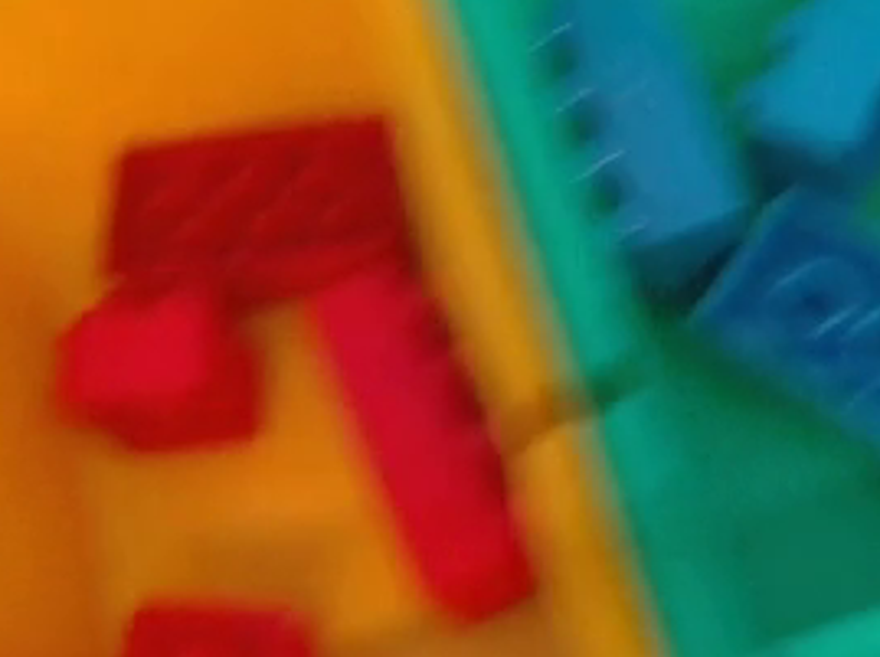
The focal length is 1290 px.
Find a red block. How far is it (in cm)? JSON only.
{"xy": [381, 325], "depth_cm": 24.1}
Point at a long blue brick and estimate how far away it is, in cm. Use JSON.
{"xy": [822, 109], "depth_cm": 23.3}
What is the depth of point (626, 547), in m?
0.179
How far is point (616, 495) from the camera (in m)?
0.176
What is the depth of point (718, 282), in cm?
23.9
